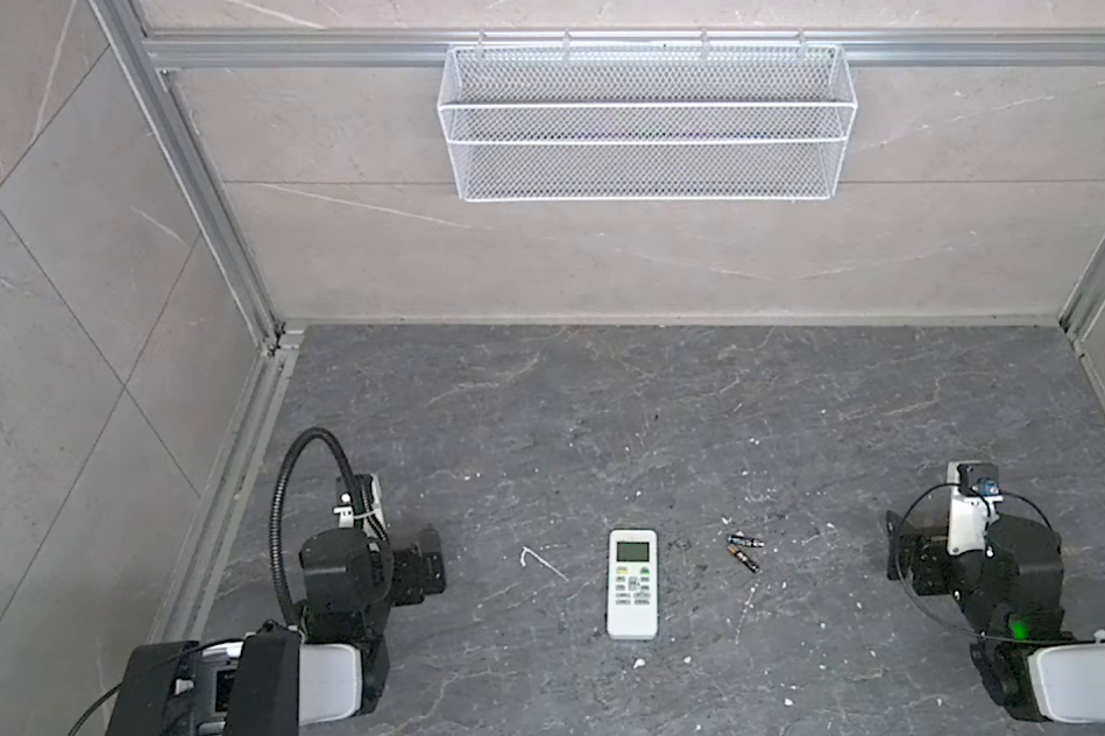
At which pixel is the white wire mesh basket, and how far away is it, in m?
(546, 136), 0.896 m
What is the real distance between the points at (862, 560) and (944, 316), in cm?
46.7
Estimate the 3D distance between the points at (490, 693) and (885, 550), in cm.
47.9
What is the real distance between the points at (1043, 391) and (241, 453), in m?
1.084
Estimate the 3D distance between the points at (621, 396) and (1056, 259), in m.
0.641
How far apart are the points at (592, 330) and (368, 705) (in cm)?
64.4
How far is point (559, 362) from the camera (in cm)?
119.3
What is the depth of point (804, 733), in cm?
86.5
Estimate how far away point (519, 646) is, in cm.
92.2
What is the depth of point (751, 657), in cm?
91.8
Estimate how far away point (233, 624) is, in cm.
94.3
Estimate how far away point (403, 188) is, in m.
1.085
